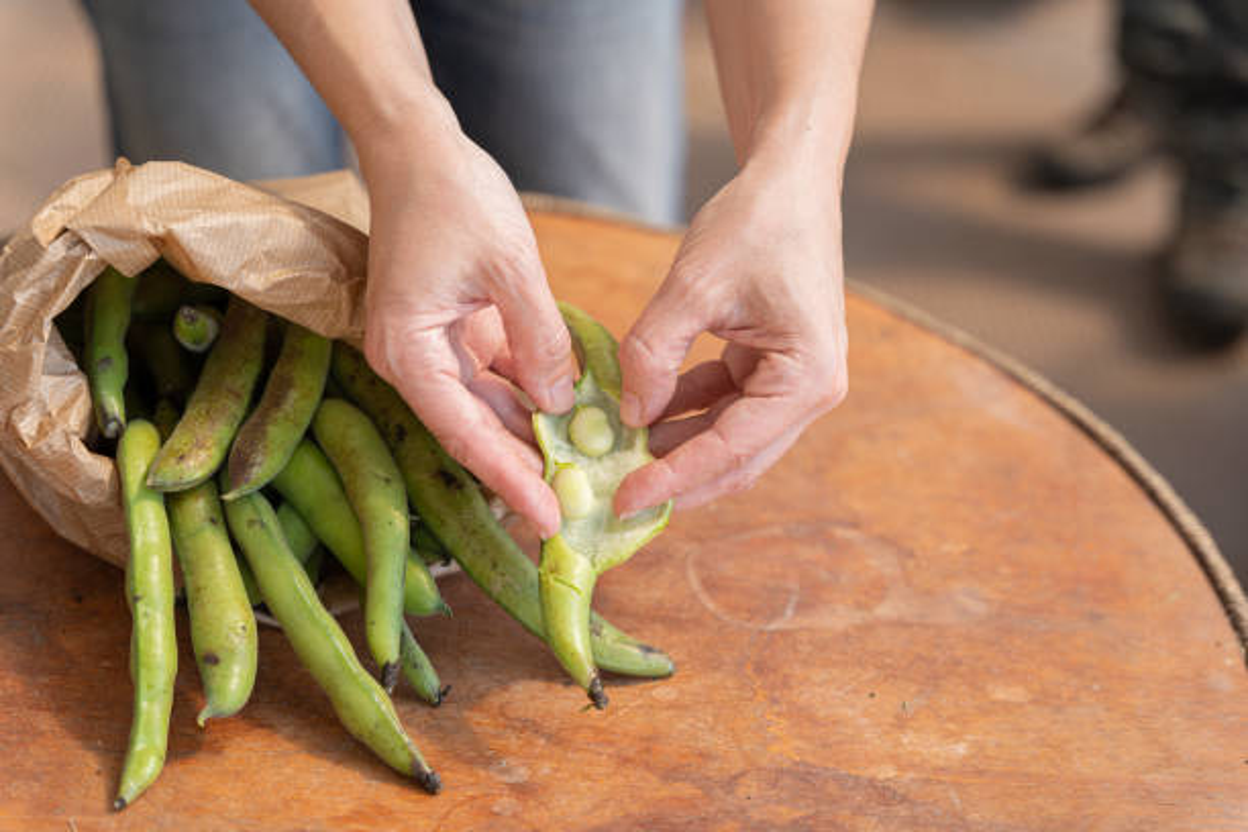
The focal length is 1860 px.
### Report the point-to-point distance between the dark shoe at [1098, 147] and pixel [158, 680]. Use centimeters. No need to be exact. Digits only.
147

### From the camera, how far is the curved bean pod at [145, 612], in centimeters? No need to be exact. Digits only.
76

### Need to know the nearer one: pixel [158, 680] or the dark shoe at [1098, 147].
pixel [158, 680]

### Looking at this photo, what's the depth of pixel [459, 286], in centimeters? No need to be exact. Digits only.
77

### Tell me the distance from the viewpoint to pixel [288, 113]. Use centimeters. No need to be exact. Digits only.
115

### depth of pixel [1230, 451]
Use centimeters. No need to be exact. Digits only.
160

### how far apart pixel [459, 286] and the curved bean pod at [145, 612]
Use centimeters. No need to be exact. Digits only.
18

